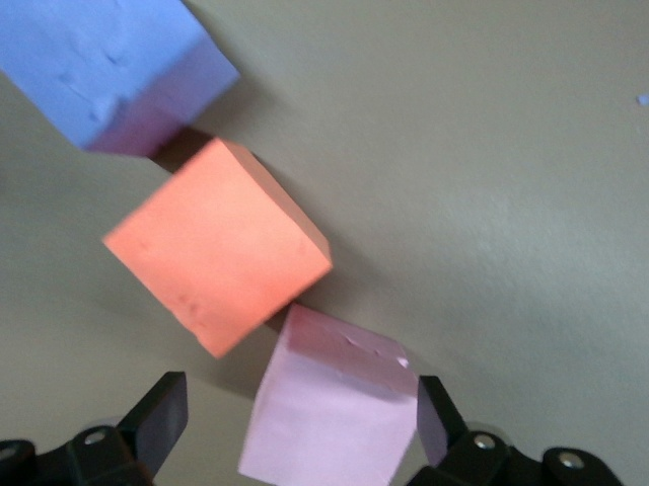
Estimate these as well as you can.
What's the difference between how far point (x=563, y=255) is and how far point (x=194, y=313) is from the camera, in cm?
Answer:
5.8 cm
How far off is the purple block @ (x=106, y=66) from whoever took this picture, in cm?
Answer:
13.5 cm
How far do you reckon the purple block @ (x=106, y=66) is from point (x=270, y=57), in cm?
Answer:
7.9 cm
Say the depth of point (x=491, y=175). (in cm)
Answer:
20.2 cm
Measure point (x=563, y=255) to point (x=355, y=259), straight line. (in cm)
Answer:
11.2 cm
